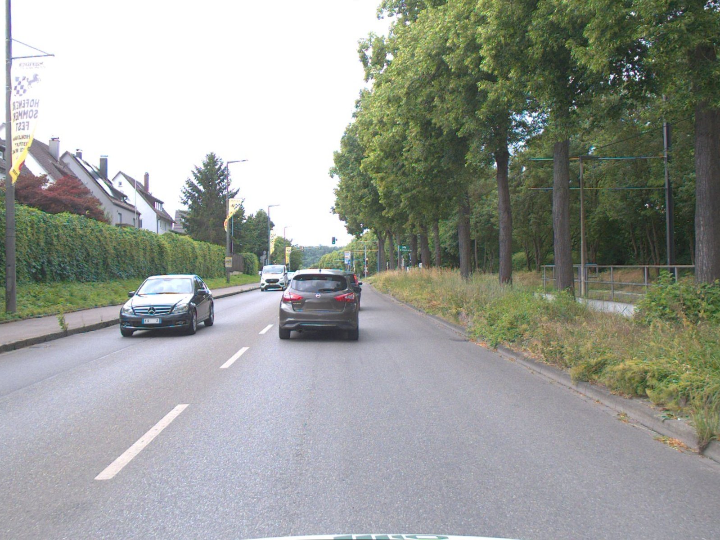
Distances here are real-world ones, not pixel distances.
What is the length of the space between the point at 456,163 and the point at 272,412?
21.6 metres

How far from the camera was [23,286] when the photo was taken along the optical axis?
26.2 m

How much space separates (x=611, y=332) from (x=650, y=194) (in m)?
34.8

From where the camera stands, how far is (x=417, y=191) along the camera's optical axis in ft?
106

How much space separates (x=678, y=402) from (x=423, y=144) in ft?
60.8

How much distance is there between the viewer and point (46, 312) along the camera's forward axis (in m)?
23.7

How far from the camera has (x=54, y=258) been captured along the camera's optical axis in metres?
29.7

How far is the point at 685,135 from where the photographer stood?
3862cm

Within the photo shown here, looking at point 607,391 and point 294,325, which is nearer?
point 607,391

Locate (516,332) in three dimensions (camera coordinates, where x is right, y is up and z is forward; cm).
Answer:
(308, -118, 1436)

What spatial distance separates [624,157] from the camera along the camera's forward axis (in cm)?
4349

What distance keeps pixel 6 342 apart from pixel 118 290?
19.2 metres

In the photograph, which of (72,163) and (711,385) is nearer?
(711,385)

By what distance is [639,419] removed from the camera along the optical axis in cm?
780

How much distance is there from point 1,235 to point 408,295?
18.2m

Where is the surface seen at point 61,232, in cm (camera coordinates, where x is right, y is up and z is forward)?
(-1255, 152, 3048)

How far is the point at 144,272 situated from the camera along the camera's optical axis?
42935 millimetres

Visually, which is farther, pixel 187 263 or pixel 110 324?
pixel 187 263

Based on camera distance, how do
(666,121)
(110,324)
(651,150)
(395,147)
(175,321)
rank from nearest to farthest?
(666,121)
(175,321)
(110,324)
(395,147)
(651,150)

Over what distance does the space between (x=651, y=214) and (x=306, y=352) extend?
33521 mm

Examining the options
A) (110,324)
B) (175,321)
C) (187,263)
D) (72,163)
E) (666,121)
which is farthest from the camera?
(72,163)

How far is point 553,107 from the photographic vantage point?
43.6ft

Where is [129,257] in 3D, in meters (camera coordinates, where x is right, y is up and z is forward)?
(-12.89, 0.66, 40.54)
